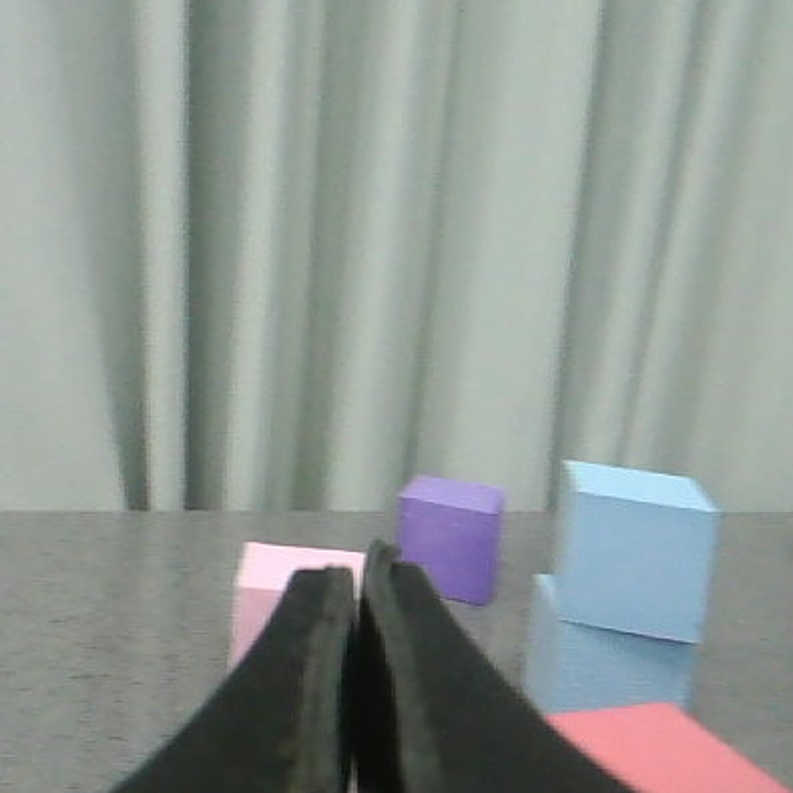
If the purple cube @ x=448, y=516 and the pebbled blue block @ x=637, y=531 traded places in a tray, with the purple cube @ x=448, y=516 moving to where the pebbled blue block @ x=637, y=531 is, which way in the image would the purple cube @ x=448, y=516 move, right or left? right
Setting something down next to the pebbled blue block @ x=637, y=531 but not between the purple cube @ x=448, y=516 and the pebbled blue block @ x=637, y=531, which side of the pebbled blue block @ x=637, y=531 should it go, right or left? right
